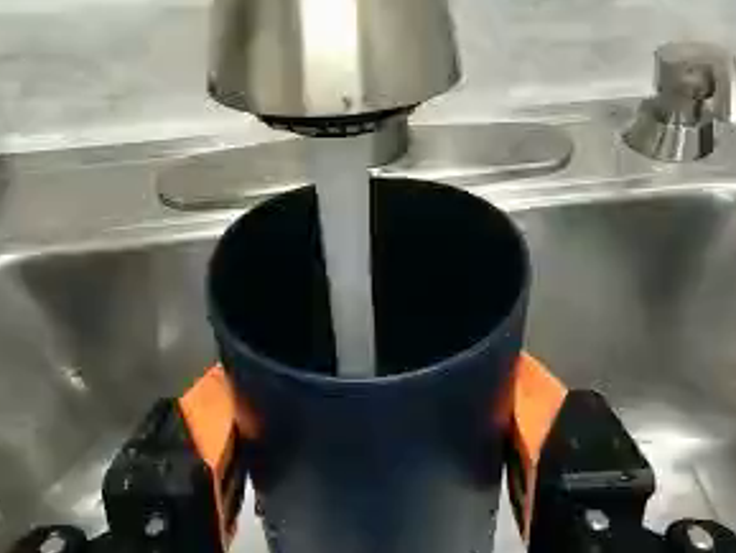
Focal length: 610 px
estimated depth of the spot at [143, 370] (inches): 15.9
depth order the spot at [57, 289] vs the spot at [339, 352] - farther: spot at [57, 289]
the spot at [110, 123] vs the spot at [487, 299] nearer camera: spot at [487, 299]
